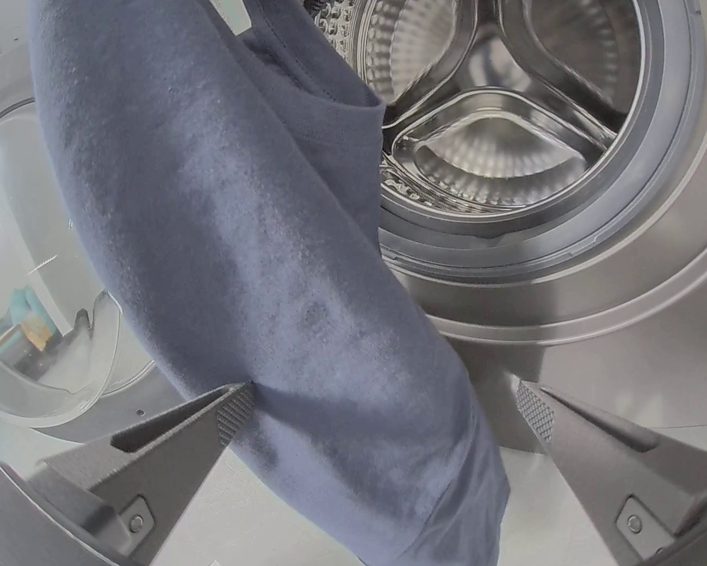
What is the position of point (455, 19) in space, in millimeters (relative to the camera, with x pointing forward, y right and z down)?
(284, 142, -378)

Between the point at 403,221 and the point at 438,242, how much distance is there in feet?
0.18

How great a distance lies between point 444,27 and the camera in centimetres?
30.5

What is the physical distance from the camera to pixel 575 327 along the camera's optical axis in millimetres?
175

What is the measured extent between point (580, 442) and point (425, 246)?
0.18 meters

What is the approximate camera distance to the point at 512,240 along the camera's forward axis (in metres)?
0.18

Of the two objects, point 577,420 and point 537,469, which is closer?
point 577,420

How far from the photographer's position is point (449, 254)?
0.21 metres

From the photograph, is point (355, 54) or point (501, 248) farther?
point (355, 54)

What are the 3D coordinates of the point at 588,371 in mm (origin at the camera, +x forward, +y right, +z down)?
(188, 192, 81)

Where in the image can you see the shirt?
(239,238)

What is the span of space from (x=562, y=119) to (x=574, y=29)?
12.9 centimetres

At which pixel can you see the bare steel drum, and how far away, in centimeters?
(497, 75), 30.8 centimeters

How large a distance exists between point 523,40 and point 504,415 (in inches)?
18.85

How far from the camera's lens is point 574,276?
156 millimetres

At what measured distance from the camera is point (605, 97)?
23.6 centimetres

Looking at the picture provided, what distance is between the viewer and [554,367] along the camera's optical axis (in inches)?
8.14

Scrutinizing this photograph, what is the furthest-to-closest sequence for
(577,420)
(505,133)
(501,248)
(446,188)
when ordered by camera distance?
1. (446,188)
2. (505,133)
3. (501,248)
4. (577,420)

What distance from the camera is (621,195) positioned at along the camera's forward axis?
11.3cm
